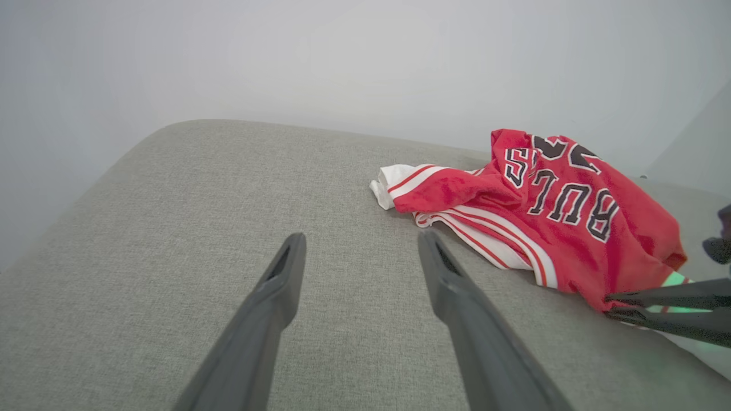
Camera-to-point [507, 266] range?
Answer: 0.264 m
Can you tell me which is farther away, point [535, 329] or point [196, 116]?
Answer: Point [196, 116]
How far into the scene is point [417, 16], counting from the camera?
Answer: 0.460 m
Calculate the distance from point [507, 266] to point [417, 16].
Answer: 0.417 m
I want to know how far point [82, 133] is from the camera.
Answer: 0.609 m
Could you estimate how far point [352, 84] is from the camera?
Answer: 0.536 m
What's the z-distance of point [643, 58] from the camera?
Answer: 0.499 m
